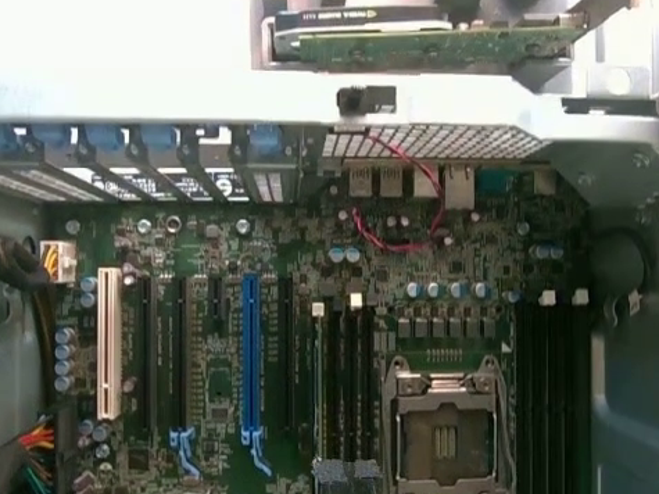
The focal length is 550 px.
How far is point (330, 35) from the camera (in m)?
0.273
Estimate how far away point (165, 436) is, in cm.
32.7
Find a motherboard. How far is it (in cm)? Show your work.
Location: (247, 347)
Opposite edges: (59, 391), (515, 336)
Apparent size = √((515 - 59)² + (391 - 336)²) = 459 px
True size ≈ 27.6 cm
Depth = focal length × true size / apparent size = 550 × 27.6 / 459 = 33.1 cm
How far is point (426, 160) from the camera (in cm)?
30.4
